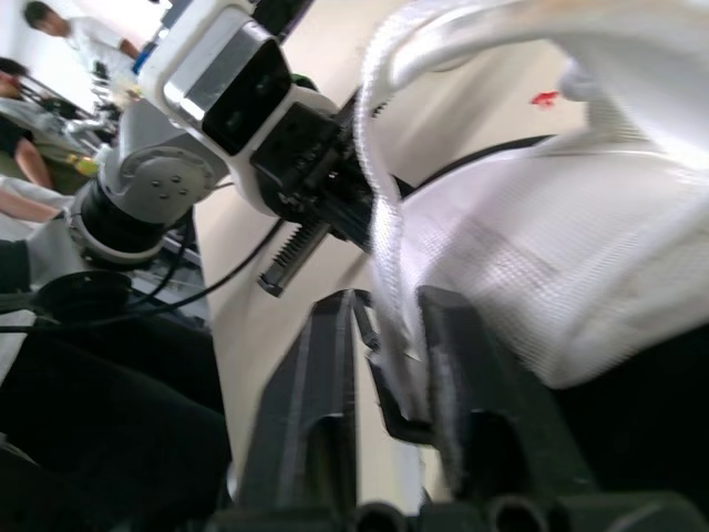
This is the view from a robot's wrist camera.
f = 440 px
Input: What distance is there between pixel (647, 264) and pixel (432, 330)? Measure in metres. Number only.
Output: 0.038
Input: Pixel (392, 413) is how far from the camera? Measure in metres. Number only.
Output: 0.093
Input: How far into the scene is pixel (520, 276), counting from the camera? Measure in metres. Number only.
Output: 0.084
Input: Checking: how far is pixel (503, 368) from my camera right now? Measure in metres. Number only.
Output: 0.067
Input: Distance of pixel (403, 309) from the lens? Measure in metres. Number only.
Output: 0.093
Input: What's the camera depth reading for pixel (669, 142)? Measure in metres. Number only.
Output: 0.079
Input: how far away is pixel (432, 330) from the camera in this shot
Measure in metres. Number only.
Output: 0.077
Input: Tell me how far into the scene pixel (647, 264) sits, measured from the camera. Measure in metres. Number only.
Output: 0.072
